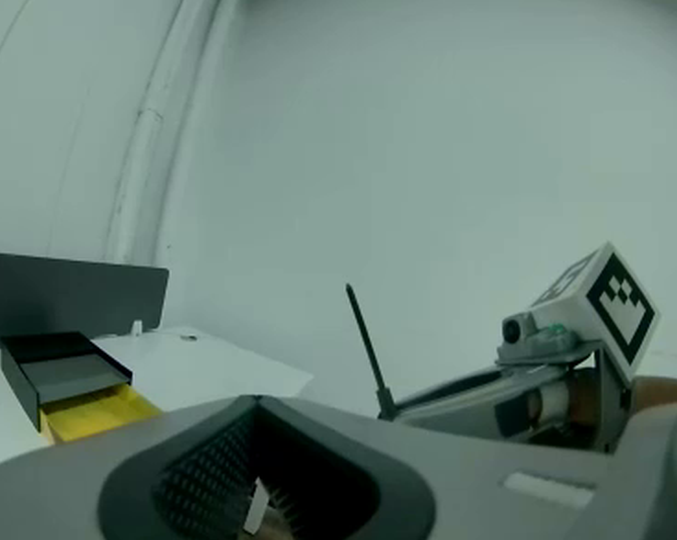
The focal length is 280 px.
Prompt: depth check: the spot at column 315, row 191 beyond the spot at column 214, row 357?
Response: yes

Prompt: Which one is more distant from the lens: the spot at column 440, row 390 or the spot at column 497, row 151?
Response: the spot at column 497, row 151

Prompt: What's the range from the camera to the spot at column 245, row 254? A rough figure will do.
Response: 1080 millimeters

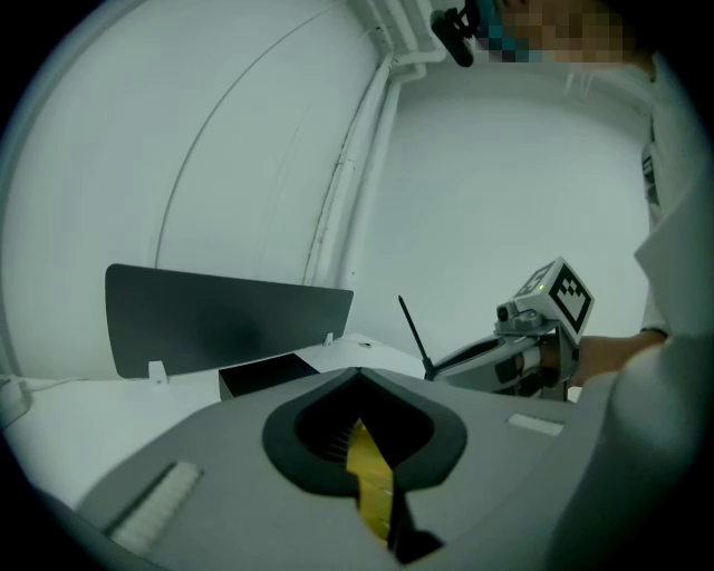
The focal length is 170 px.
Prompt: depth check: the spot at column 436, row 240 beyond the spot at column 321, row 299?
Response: yes

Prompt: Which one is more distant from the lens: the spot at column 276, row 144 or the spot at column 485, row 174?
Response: the spot at column 485, row 174

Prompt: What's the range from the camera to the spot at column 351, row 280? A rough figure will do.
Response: 831 millimeters

